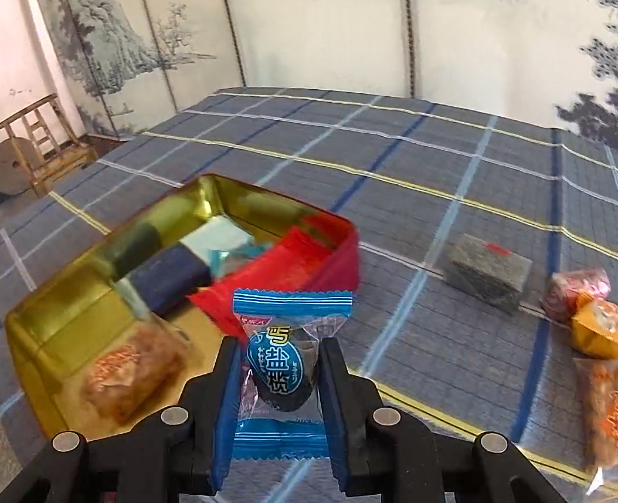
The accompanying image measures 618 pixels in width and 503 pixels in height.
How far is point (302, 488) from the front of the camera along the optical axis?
16.2 centimetres

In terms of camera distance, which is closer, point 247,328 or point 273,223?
point 247,328

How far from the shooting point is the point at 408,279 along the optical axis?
0.882 ft

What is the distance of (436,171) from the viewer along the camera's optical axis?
38.4 centimetres

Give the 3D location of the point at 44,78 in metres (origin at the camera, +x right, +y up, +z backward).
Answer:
(-2.136, 1.450, -2.125)

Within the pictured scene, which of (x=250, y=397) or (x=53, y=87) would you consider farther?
(x=53, y=87)

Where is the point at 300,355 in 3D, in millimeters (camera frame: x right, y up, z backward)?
(-2, -32, -109)

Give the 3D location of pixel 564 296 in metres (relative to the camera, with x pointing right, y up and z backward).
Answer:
(0.177, -0.030, -0.202)

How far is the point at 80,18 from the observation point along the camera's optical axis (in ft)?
3.710

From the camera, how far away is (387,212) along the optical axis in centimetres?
33.6

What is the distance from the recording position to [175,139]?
21.96 inches

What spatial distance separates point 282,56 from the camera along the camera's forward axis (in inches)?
32.73

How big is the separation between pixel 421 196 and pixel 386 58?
503 mm

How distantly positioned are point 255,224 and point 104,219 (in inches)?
8.33

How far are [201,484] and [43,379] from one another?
0.827 feet

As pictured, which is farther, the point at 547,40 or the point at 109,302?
the point at 547,40

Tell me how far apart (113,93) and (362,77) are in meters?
1.272

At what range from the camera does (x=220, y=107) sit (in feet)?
2.184

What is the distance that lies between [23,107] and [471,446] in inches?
129.90

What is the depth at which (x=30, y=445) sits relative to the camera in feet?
0.572

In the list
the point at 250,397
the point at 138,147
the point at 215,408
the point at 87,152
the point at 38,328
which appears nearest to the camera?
the point at 215,408

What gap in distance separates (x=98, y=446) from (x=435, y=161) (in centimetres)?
41.9

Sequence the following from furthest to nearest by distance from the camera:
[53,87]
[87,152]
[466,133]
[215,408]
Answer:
1. [53,87]
2. [87,152]
3. [466,133]
4. [215,408]
